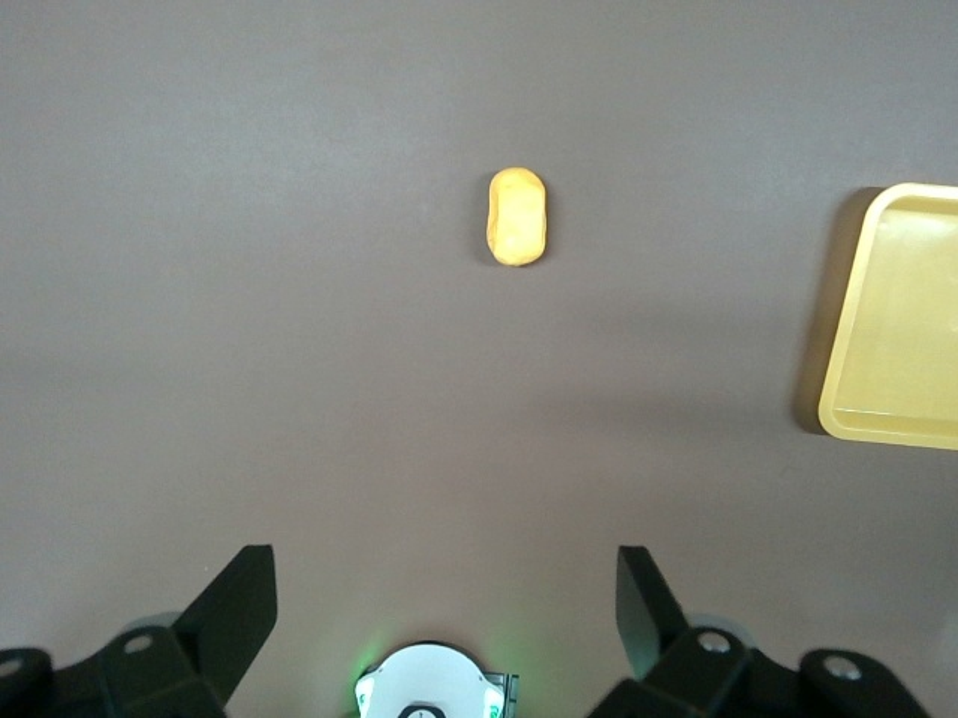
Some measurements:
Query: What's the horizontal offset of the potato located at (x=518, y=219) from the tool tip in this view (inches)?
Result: 1.7 in to the right.
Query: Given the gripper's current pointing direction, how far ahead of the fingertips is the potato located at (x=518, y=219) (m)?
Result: 0.401 m.
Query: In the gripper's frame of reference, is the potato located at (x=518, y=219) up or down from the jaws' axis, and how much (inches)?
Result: 6.5 in up.
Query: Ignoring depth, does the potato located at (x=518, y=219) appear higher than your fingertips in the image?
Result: Yes.
